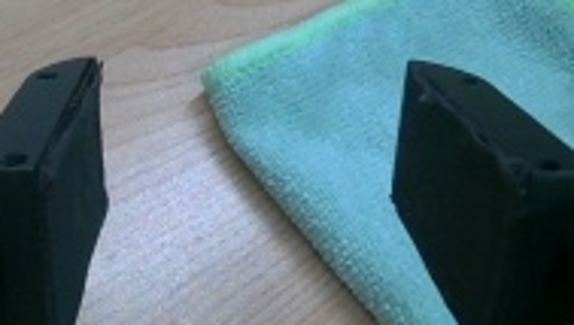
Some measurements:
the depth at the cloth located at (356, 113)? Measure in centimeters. That's 18.2 centimeters.
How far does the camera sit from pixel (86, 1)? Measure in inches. 7.2 inches.
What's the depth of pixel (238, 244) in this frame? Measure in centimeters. 16.3 centimeters, roughly.
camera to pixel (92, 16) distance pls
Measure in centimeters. About 18.1 centimeters.
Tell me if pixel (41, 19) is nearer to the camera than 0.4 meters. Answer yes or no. Yes
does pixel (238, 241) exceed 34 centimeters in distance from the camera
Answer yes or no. No
